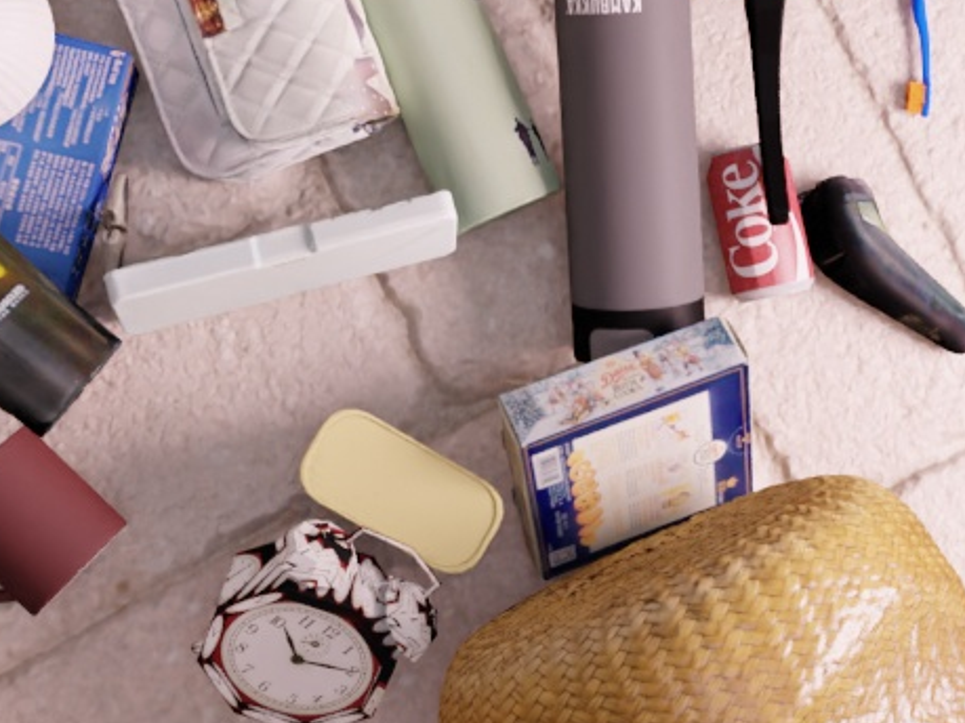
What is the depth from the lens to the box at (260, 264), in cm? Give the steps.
Edges: (111, 304), (457, 222)
Real size across the view ≈ 20.7 cm
Size in pixels = √((457 - 111)² + (304 - 222)²) = 356 px
Focal length ≈ 1930 px
Distance from the camera = focal length × real size / size in pixels = 1930 × 20.7 / 356 = 112.2 cm
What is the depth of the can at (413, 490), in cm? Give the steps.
Edges: (312, 439), (490, 544)
Real size across the view ≈ 12.2 cm
Size in pixels = √((490 - 312)² + (544 - 439)²) = 207 px
Distance from the camera = focal length × real size / size in pixels = 1930 × 12.2 / 207 = 113.7 cm
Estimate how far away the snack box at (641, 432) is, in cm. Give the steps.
Edges: (515, 490), (749, 400)
Real size across the view ≈ 14.9 cm
Size in pixels = √((749 - 515)² + (490 - 400)²) = 251 px
Distance from the camera = focal length × real size / size in pixels = 1930 × 14.9 / 251 = 114.6 cm
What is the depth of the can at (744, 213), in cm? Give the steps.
Edges: (744, 146), (772, 297)
Real size across the view ≈ 9.7 cm
Size in pixels = √((772 - 744)² + (297 - 146)²) = 154 px
Distance from the camera = focal length × real size / size in pixels = 1930 × 9.7 / 154 = 121.6 cm
